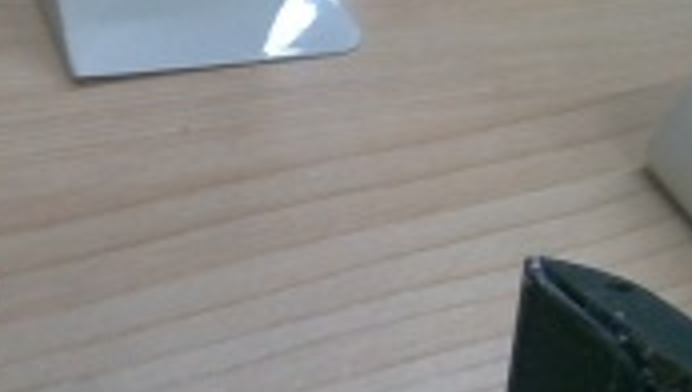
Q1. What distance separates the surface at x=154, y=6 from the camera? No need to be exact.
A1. 9 in, roughly.

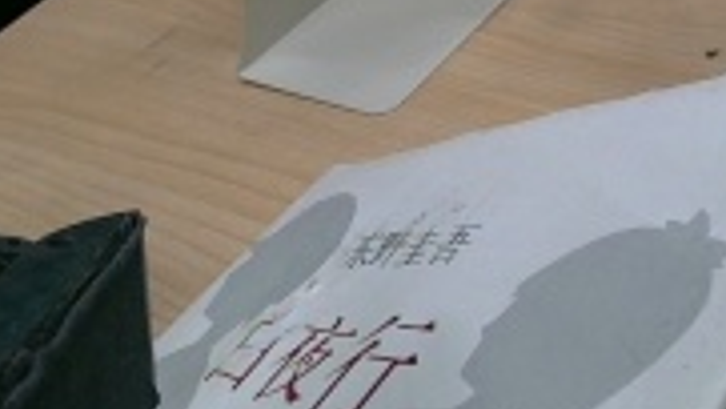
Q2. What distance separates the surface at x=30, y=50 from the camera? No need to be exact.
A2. 19 in, roughly.

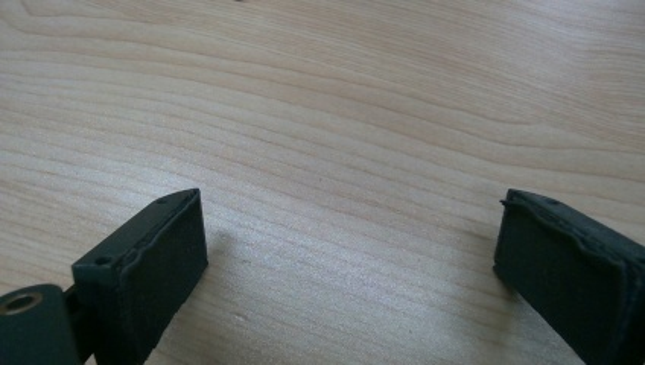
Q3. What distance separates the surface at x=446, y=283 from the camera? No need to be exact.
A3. 4 in, roughly.

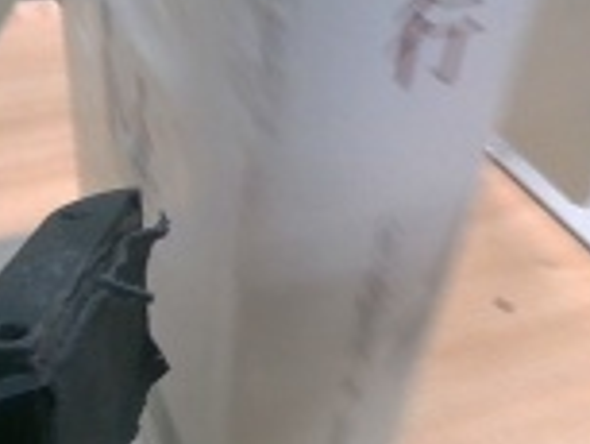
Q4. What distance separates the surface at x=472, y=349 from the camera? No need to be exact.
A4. 10 in, roughly.

